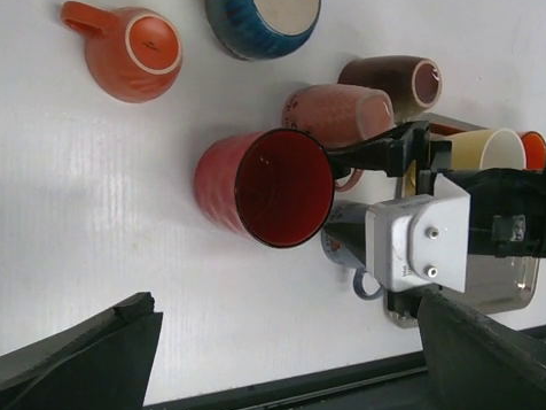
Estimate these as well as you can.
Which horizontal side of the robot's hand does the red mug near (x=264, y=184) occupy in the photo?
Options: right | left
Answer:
left
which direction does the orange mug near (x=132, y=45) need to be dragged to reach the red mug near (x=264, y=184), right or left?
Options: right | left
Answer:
right
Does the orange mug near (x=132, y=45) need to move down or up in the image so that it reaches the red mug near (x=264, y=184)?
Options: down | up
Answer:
down
